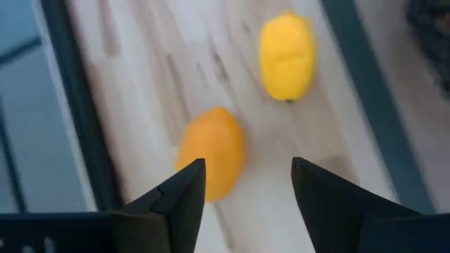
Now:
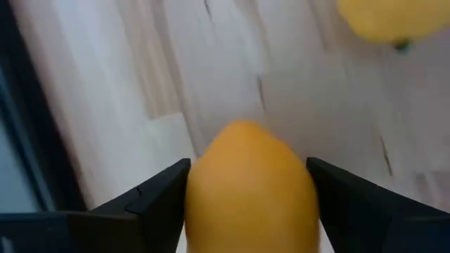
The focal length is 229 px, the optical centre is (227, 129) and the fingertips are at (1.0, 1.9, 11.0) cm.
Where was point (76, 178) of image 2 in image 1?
[118, 185]
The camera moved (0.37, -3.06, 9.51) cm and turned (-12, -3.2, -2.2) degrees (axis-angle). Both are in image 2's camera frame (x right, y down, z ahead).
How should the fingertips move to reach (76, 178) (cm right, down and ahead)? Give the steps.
Same point in image 1: (118, 185)
Lens distortion: small
With the camera's turn undone = (118, 185) rotated by (12, 3.2, 2.2) degrees = (135, 131)
Disparity in x = 135 − 76 = 59 px
Pixels from centre = 135 − 227 = -92 px
Depth = (focal length × move right − pixels from centre × move ahead) / disparity = (229 × 0.37 − (-92) × 9.51) / 59 = (84.73 − (-874.92)) / 59 = 959.65 / 59 = 16.3 cm
Right of the camera ≈ -10.9 cm
Down from the camera ≈ 3.6 cm
Offset = (right, down, depth) − fingertips = (-10.9, 3.6, 16.3) − (1.0, 1.9, 11.0) = (-11.9, 1.7, 5.3) cm
If I closed now, would that point be between the fingertips? no
